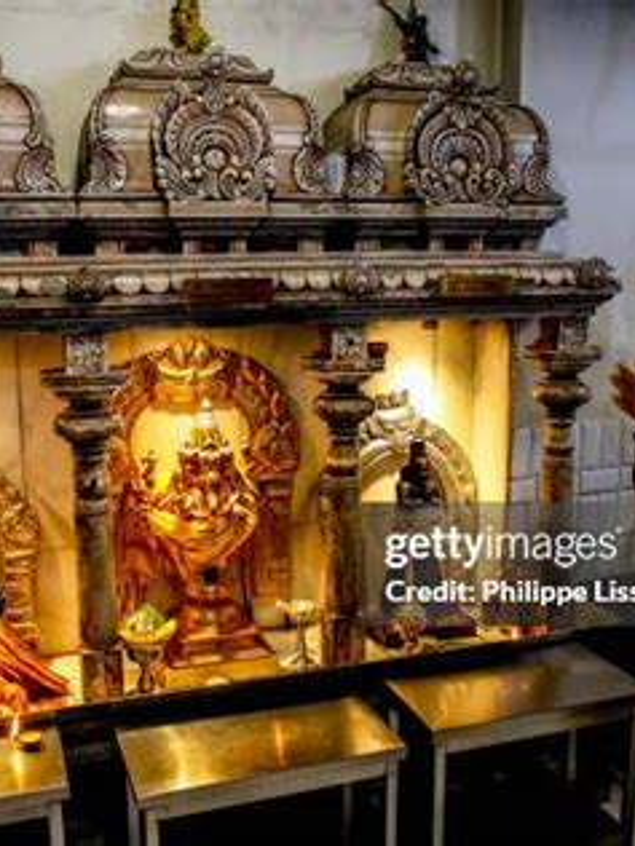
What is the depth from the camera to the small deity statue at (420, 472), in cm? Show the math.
Edge pixels: (413, 437), (418, 506)
Real size across the line of sight ≈ 28.7 cm
Size in the image = √((418 - 413)² + (506 - 437)²) = 69 px
Focal length ≈ 840 px
Depth = focal length × real size / size in the image = 840 × 28.7 / 69 = 349.4 cm
